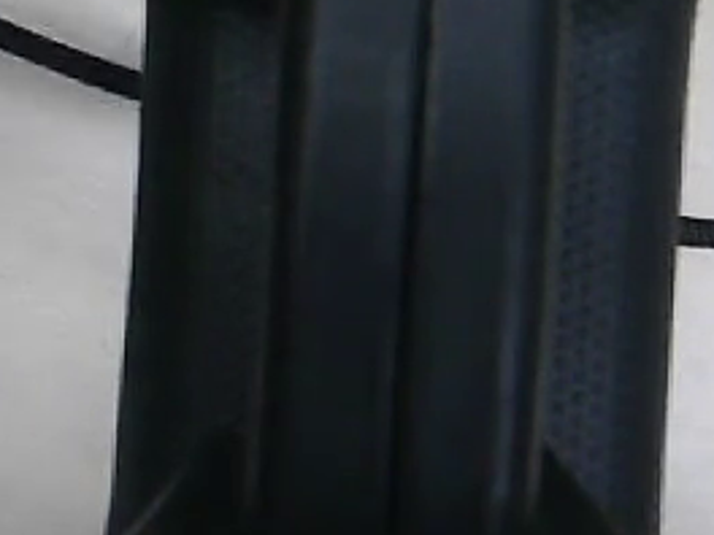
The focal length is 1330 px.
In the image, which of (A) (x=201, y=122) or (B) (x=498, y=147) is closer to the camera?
(B) (x=498, y=147)

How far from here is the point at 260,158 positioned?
0.140 metres

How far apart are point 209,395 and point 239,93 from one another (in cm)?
3.2

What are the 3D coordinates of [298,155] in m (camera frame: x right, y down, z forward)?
(-0.004, -0.009, 0.102)

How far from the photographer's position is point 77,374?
305 mm

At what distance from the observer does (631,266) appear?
0.136m

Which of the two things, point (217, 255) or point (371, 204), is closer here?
point (371, 204)

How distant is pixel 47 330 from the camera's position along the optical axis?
1.001 feet

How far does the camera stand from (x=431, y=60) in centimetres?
10.3

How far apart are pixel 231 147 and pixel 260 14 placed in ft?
0.047

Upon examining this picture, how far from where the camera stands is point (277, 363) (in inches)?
4.01

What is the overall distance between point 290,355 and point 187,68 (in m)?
0.049

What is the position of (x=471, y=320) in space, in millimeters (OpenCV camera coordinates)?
(9, 4, 102)

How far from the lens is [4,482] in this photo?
0.305 meters

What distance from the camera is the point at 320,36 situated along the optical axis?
10.2 cm

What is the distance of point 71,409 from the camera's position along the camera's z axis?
1.000 ft

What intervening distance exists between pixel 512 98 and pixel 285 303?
2.4 centimetres

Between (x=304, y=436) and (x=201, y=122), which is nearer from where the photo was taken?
(x=304, y=436)

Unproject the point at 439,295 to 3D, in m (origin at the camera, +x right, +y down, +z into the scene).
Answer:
(0.006, 0.002, 0.102)
